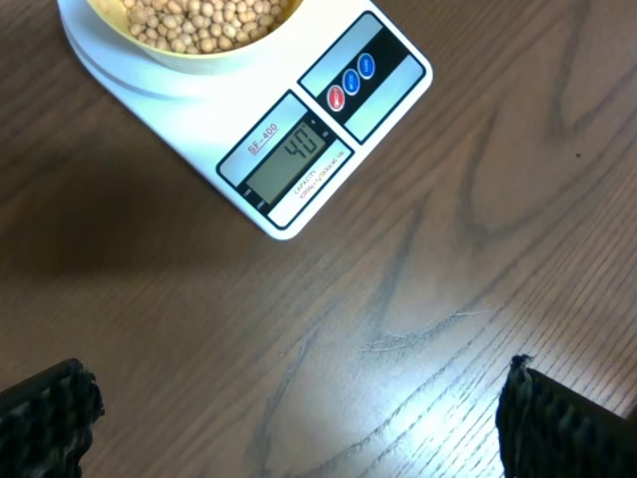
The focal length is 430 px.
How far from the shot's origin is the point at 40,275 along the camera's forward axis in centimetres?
25.4

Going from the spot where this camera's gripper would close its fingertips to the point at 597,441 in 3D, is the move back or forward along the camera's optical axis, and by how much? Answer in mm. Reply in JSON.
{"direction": "back", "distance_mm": 24}

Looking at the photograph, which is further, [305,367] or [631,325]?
[631,325]

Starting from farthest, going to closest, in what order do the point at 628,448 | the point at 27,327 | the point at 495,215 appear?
1. the point at 495,215
2. the point at 27,327
3. the point at 628,448

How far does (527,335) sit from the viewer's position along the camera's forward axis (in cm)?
28.8

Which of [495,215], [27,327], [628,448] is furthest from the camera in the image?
[495,215]

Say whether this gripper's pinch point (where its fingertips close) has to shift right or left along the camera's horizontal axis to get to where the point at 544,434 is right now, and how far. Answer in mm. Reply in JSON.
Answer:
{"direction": "right", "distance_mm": 49}

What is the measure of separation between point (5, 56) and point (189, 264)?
177 mm

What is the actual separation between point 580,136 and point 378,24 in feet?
0.531

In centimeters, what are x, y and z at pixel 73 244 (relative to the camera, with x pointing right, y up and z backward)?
(-15.1, -0.4, -25.8)

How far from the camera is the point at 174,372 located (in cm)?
25.9

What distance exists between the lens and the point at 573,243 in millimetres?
298

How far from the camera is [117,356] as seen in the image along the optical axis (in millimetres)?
255

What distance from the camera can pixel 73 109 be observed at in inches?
10.47

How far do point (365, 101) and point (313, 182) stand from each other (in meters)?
0.061

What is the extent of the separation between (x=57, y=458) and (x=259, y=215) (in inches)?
7.23

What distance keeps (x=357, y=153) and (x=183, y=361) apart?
16.7cm

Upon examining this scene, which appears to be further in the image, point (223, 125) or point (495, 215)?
point (495, 215)

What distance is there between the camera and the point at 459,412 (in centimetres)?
27.8

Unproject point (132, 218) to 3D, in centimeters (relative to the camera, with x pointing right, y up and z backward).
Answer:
(-11.6, 1.3, -26.4)

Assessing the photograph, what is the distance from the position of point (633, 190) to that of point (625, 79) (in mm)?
81

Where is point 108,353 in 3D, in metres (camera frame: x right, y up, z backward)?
(-0.127, -0.069, -0.255)

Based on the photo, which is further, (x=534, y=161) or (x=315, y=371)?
(x=534, y=161)

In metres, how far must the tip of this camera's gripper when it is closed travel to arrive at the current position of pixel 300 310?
0.177

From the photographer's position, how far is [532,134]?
0.990 ft

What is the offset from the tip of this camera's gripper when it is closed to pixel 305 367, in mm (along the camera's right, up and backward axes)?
(-4, -46, -174)

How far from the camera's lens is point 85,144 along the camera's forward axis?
10.43 inches
